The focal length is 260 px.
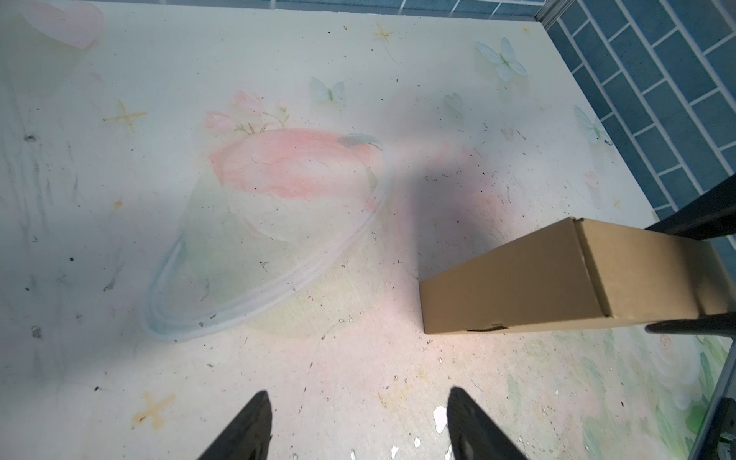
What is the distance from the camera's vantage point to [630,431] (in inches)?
12.74

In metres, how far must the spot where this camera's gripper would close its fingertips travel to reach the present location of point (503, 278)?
0.131

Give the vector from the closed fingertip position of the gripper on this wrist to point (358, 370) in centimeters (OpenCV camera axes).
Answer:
(-0.1, 5.1, 13.0)

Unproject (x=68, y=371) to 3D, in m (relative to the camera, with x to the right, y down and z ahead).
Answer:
(-0.185, 0.073, 0.162)

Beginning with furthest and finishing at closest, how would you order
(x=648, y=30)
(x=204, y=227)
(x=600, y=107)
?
(x=600, y=107) → (x=648, y=30) → (x=204, y=227)

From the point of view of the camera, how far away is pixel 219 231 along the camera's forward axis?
21.5 cm

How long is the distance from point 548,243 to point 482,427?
120 mm

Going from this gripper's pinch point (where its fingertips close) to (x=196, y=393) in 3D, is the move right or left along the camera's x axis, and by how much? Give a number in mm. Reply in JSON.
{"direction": "left", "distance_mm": 115}

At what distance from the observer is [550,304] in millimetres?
147

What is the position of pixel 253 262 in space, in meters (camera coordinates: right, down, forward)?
(-0.090, 0.013, 0.218)

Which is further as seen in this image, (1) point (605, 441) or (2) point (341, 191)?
(1) point (605, 441)

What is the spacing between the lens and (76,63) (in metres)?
0.212

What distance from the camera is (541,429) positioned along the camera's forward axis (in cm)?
27.6

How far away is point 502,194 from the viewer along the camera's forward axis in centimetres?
35.7

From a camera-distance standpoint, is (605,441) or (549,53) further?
(549,53)

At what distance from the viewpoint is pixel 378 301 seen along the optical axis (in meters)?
0.249

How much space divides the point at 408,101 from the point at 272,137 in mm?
191

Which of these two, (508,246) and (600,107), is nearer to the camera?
(508,246)

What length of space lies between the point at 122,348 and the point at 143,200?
0.337ft

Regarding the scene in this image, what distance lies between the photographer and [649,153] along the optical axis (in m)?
0.540

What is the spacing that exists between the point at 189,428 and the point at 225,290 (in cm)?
8.9

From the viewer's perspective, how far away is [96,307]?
0.175 metres

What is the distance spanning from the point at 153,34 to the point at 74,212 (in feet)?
0.571

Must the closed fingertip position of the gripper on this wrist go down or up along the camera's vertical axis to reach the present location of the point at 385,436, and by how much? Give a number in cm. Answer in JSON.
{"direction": "down", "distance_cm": 10.0}

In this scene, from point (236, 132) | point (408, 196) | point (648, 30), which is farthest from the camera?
point (648, 30)

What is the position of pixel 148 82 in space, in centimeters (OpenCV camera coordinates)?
(-18.7, -13.6, 22.9)
